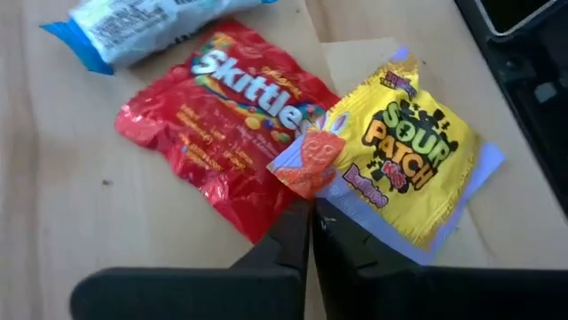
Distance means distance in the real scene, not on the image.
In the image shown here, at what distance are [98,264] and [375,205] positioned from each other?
10.2 cm

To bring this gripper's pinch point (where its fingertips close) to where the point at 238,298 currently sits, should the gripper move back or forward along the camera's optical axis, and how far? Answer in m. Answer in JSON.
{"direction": "back", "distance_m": 0.075}

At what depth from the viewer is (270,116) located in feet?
0.374

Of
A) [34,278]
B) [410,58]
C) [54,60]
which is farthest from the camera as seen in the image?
[410,58]

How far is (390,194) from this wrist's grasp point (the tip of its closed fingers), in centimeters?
3.3

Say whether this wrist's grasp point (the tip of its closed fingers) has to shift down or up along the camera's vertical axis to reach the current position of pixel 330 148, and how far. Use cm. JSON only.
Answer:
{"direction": "up", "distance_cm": 2.4}

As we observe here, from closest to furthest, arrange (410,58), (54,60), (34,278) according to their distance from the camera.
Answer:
(34,278), (54,60), (410,58)

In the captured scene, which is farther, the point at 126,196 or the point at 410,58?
the point at 410,58

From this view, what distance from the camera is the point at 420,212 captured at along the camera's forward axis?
0.392 feet

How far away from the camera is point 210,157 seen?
0.104m

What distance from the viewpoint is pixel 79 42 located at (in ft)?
0.348

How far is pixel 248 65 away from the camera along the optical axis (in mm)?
122

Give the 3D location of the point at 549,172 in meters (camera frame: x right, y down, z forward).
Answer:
(0.133, 0.005, 0.143)

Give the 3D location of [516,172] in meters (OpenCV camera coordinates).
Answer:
(0.113, 0.005, 0.140)

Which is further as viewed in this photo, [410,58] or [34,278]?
[410,58]

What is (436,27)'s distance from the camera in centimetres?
16.1

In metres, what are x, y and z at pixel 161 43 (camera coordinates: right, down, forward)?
(-0.051, -0.049, 0.116)

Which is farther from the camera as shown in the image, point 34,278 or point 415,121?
point 415,121

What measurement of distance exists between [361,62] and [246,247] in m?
0.104

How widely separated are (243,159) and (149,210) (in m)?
0.039

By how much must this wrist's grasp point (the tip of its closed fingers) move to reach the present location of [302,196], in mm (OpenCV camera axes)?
(-4, -7, -5)

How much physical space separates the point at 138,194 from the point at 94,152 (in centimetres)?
2.3

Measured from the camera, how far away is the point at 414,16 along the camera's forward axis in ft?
0.527

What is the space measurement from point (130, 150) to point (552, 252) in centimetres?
18.8

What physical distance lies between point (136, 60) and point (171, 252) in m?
0.075

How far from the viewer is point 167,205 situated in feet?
0.347

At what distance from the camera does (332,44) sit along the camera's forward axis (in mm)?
144
